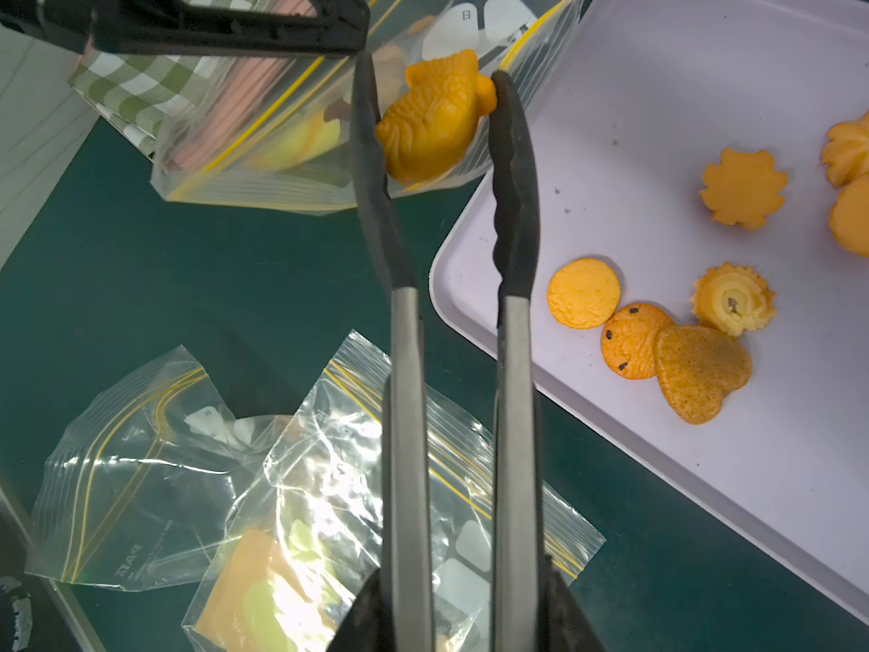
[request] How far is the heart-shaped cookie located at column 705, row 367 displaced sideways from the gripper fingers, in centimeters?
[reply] Lining my fingers up with the heart-shaped cookie located at column 705, row 367 takes a sideways move of 13.4 cm right.
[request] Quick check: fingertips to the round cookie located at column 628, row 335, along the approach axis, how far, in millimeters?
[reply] The forward offset of the round cookie located at column 628, row 335 from the gripper's fingertips along the tool axis is 173 mm.
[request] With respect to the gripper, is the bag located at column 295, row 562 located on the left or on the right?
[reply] Relative to my fingers, the bag located at column 295, row 562 is on my left.
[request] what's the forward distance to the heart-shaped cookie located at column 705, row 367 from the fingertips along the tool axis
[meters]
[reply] The forward offset of the heart-shaped cookie located at column 705, row 367 from the gripper's fingertips along the tool axis is 0.149 m.
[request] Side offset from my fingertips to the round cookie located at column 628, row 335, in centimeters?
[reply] To be in line with the round cookie located at column 628, row 335, the fingertips should slide 9.9 cm right.
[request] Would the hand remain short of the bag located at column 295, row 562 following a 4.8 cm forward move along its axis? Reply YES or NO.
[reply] YES
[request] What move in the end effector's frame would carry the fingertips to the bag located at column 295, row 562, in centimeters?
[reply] In the end effector's own frame, reaching the bag located at column 295, row 562 takes a move of 10.1 cm left, 13.6 cm down and 12.0 cm forward.
